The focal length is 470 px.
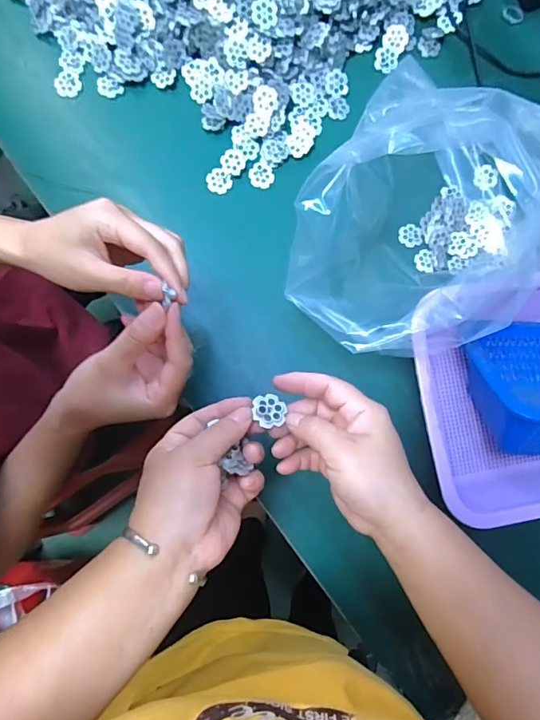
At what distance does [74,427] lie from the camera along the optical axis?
36.1 centimetres

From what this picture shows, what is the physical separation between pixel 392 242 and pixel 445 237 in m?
0.059

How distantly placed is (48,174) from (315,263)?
11.53 inches

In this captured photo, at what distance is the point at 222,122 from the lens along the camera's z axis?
535 mm

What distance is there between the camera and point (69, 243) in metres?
0.344

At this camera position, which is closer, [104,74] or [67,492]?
[104,74]

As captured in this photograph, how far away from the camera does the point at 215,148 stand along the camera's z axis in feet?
1.760

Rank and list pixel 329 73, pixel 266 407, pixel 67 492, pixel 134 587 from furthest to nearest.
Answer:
pixel 67 492 → pixel 329 73 → pixel 266 407 → pixel 134 587

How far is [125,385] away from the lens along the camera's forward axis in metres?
0.349

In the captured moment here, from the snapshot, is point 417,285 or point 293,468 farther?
point 417,285

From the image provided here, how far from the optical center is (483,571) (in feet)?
0.860

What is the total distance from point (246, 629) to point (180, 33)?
1.951 feet

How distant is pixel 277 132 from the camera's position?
0.533 meters

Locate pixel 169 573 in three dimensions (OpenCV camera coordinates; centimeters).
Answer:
(-5.6, 12.4, 25.9)

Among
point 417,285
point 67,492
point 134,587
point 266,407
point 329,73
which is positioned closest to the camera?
point 134,587

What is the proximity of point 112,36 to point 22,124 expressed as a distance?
4.99 inches

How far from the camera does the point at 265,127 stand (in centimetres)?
53.3

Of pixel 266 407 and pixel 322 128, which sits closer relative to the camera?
pixel 266 407

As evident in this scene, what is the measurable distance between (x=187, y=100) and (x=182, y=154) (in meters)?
0.058

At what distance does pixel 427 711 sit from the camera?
1.367 ft

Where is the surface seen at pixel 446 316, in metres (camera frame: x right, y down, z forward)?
(0.158, -0.035, 0.411)

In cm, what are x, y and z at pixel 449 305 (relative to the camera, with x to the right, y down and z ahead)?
(15.9, -4.4, 40.8)

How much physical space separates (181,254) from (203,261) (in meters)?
0.156
